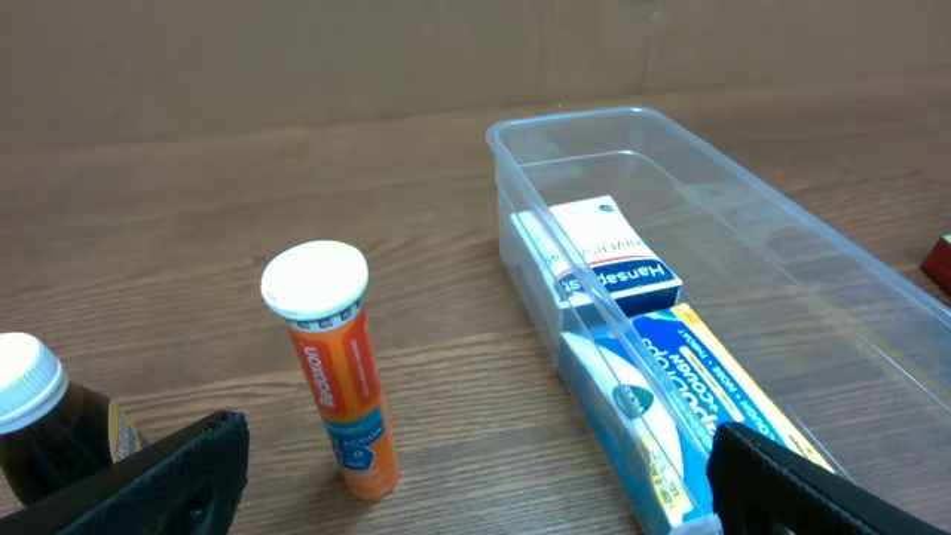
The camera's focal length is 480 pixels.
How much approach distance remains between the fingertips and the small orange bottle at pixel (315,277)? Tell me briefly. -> 6.7 cm along the approach axis.
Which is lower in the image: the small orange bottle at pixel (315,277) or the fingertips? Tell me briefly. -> In the image, the fingertips appear lower than the small orange bottle at pixel (315,277).
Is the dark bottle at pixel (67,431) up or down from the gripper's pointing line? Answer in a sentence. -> The gripper should go down.
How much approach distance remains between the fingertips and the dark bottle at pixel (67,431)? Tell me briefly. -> 5.6 cm along the approach axis.
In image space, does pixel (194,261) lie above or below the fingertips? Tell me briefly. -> Pixel (194,261) appears above the fingertips in the picture.
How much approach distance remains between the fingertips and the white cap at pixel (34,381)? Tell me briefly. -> 5.6 cm along the approach axis.
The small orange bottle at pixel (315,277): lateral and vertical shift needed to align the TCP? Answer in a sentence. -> Jog 5.2 cm left and 0.2 cm up.
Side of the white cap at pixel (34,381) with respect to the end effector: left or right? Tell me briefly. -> Left!
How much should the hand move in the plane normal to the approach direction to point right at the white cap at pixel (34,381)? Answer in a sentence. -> Move the gripper 14.8 cm left and 3.2 cm down.
